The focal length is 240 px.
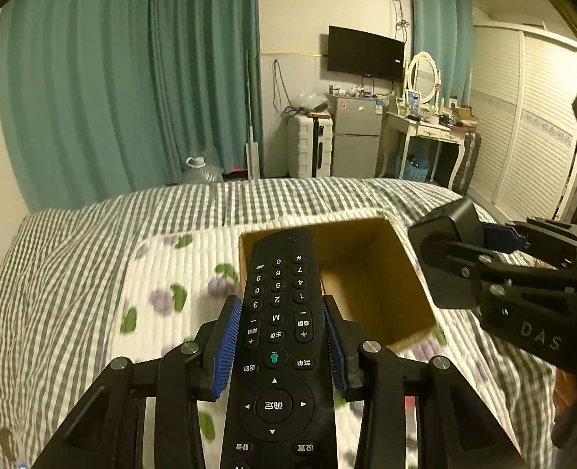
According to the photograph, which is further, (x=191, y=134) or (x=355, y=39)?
(x=191, y=134)

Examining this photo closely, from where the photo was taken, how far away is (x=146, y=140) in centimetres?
157.9

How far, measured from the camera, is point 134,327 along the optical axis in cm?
28.1

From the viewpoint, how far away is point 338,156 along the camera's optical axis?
183.5 centimetres

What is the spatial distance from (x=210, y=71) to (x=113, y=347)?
84.90 inches

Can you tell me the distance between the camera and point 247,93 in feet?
6.13

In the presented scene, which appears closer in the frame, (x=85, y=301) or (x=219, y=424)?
(x=219, y=424)

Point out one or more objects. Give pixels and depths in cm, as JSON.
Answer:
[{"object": "black TV remote", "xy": [278, 349], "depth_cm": 9.2}, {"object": "cardboard box", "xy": [371, 282], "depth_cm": 39.7}]

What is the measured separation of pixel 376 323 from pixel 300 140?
1592 mm

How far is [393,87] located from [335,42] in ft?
2.29

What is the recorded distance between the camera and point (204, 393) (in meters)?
0.06

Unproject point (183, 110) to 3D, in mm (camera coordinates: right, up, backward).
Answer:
(-929, 1116, -1822)

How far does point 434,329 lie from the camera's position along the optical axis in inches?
9.37

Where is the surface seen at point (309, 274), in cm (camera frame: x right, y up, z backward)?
(1.1, -2.1, -12.7)

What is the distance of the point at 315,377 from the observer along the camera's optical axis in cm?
7.9

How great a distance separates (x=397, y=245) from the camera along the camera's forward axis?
12.80 inches

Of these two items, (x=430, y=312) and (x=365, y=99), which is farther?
(x=365, y=99)

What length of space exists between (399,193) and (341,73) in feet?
5.78
